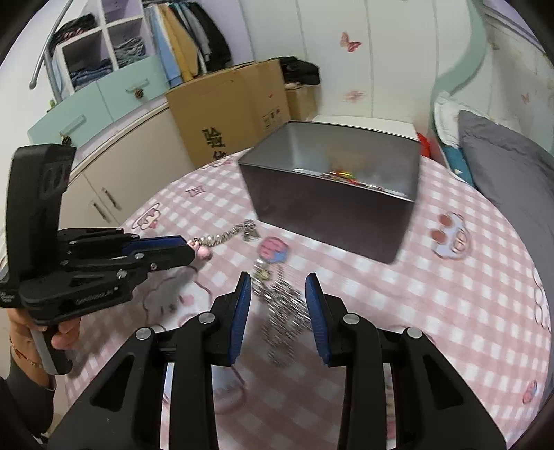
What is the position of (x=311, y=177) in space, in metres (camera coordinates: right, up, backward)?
(0.023, 0.031, -0.135)

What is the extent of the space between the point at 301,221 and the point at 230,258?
0.229ft

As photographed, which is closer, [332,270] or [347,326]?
[347,326]

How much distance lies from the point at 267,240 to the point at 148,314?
5.18 inches

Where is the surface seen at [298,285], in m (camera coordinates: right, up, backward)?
(0.017, -0.045, -0.156)

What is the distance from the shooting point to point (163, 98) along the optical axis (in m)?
0.838

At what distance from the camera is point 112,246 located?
0.144m

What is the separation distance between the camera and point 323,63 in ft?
3.185

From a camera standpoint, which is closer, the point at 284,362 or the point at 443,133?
the point at 284,362

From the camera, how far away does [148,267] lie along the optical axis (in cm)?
13.0

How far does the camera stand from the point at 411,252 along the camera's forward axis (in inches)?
6.03

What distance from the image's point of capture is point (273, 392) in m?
0.105

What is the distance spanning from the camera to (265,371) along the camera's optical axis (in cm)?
11.6

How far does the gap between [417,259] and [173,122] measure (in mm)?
1065

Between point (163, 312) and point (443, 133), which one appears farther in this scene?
point (443, 133)

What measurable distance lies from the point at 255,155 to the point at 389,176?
0.443 feet

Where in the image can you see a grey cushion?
(502, 159)

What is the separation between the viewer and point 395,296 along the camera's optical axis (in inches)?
5.23
